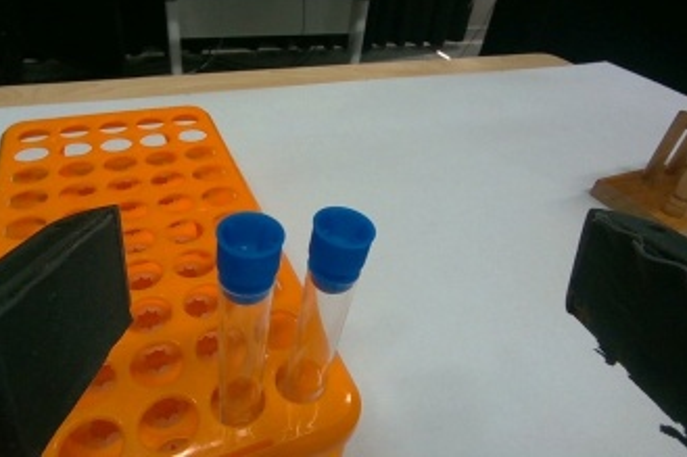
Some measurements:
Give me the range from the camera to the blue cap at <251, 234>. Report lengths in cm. 10.8 centimetres, roughly.
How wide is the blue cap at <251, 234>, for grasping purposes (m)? Best guess: 0.014 metres.
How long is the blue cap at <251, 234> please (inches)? Looks like 0.9 inches.
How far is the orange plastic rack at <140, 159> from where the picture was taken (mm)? Estimated at 256 millimetres.
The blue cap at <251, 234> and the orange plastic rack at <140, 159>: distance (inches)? Best guess: 6.8 inches.
